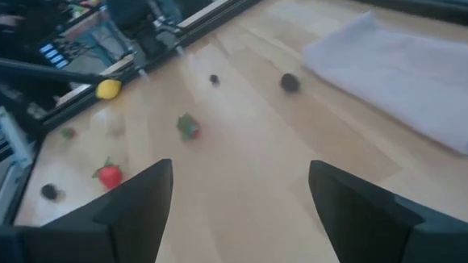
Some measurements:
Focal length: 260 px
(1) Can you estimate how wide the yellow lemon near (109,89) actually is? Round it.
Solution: I'd estimate 5 cm.
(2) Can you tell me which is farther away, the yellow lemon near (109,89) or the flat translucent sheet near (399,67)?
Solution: The more distant is the yellow lemon.
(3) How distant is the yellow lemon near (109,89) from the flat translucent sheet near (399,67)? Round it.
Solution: Around 57 cm, point to point.
